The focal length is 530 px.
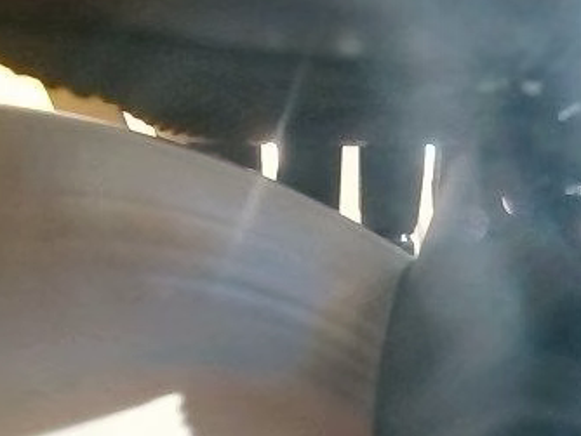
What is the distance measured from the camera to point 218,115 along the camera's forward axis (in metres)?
0.065

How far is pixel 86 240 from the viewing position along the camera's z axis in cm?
6.9

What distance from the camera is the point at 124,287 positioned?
70 millimetres

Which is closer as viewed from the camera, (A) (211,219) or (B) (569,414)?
(B) (569,414)

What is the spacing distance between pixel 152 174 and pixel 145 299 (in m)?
0.016

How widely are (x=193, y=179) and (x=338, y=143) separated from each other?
19mm

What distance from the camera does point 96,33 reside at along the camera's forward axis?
59mm

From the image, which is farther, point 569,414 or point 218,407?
point 218,407

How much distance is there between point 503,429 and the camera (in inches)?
1.98

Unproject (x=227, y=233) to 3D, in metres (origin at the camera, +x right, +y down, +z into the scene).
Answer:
(-0.008, 0.002, 0.072)

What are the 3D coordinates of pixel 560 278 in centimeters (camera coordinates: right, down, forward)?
(2.8, 0.6, 5.2)

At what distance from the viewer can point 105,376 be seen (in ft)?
0.230

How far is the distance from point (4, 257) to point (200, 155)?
0.081 feet

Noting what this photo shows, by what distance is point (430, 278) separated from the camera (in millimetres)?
68

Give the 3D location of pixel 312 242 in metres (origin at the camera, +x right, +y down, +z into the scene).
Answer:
(0.003, 0.004, 0.075)

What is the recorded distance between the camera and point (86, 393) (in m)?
0.069

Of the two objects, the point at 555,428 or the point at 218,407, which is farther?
the point at 218,407

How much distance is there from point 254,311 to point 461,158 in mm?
35

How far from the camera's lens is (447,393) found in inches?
2.45

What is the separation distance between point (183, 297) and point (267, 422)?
0.83 inches
